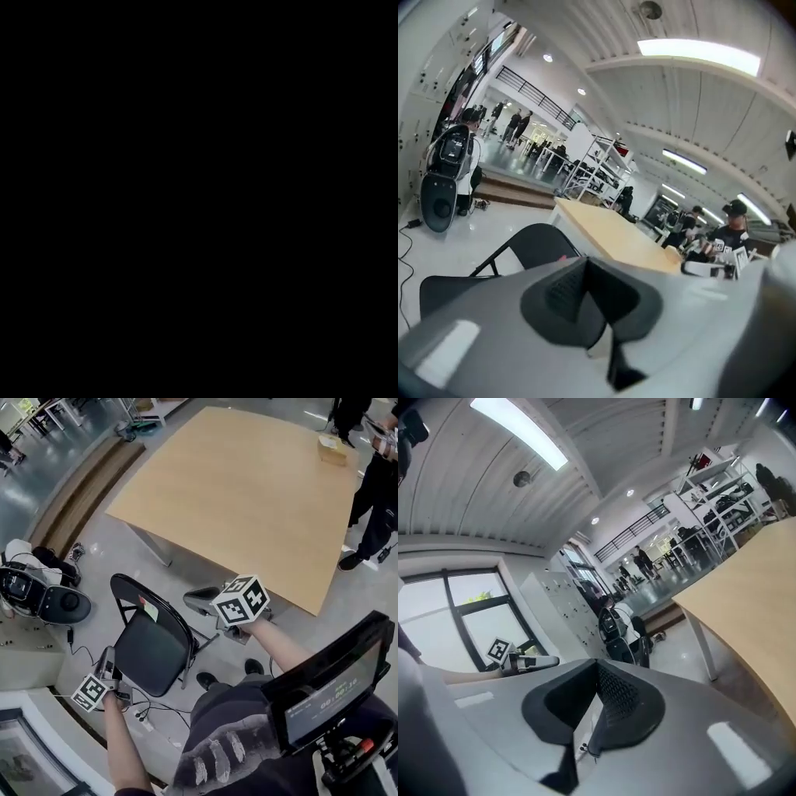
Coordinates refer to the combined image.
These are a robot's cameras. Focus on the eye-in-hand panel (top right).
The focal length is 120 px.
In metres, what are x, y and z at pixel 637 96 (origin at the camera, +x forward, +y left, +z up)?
(1.874, -0.861, 2.027)

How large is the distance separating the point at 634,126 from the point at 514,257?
3.800 metres

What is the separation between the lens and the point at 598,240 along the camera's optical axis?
1.798 ft

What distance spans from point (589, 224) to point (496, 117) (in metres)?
5.169

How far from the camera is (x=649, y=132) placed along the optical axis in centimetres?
274.5

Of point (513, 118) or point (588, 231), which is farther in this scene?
point (513, 118)

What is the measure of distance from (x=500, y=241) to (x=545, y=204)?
1136 millimetres

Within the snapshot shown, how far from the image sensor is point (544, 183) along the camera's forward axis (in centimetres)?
242.5

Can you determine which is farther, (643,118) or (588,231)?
(643,118)

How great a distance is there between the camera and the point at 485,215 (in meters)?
1.001

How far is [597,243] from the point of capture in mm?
522

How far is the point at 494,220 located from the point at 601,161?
233.2 centimetres

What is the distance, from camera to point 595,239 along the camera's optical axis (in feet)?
1.756

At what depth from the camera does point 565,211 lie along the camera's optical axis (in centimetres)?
65.1

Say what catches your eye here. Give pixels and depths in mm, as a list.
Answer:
- backrest (537, 243): 366 mm

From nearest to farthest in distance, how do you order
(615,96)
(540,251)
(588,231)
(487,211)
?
(540,251) → (588,231) → (487,211) → (615,96)

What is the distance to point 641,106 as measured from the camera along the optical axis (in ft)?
6.944

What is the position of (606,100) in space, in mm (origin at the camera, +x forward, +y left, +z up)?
(2266, -274, 2273)
